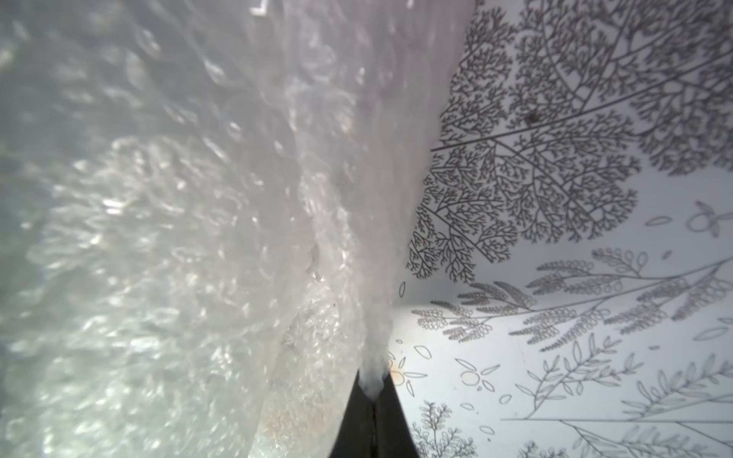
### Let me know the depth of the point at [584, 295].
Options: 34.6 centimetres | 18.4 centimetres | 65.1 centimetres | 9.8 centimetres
9.8 centimetres

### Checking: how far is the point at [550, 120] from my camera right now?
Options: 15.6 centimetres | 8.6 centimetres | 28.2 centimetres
8.6 centimetres

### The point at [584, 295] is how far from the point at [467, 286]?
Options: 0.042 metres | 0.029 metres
0.042 metres

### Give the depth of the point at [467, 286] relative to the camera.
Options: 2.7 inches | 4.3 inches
4.3 inches

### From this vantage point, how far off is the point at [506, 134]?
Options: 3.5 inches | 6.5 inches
3.5 inches

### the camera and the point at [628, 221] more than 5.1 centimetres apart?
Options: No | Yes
Yes

